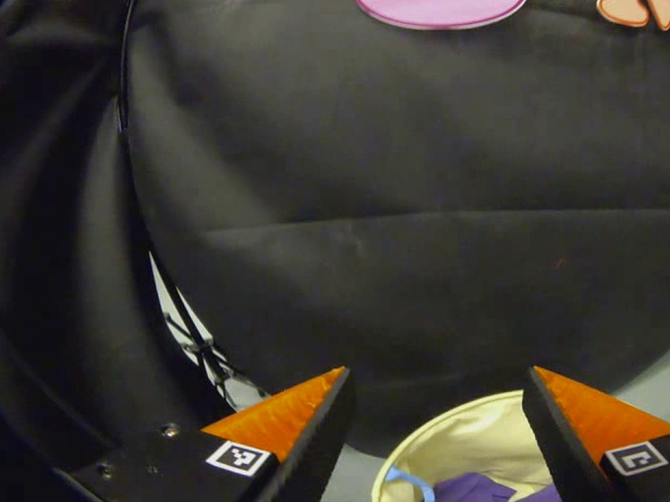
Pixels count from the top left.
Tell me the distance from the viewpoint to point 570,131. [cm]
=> 38.8 centimeters
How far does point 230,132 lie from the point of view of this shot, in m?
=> 0.441 meters
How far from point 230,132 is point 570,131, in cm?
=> 48.7 centimeters
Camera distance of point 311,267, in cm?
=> 51.2 centimeters
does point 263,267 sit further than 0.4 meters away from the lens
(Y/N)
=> Y
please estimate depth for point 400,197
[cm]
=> 46.7 centimeters
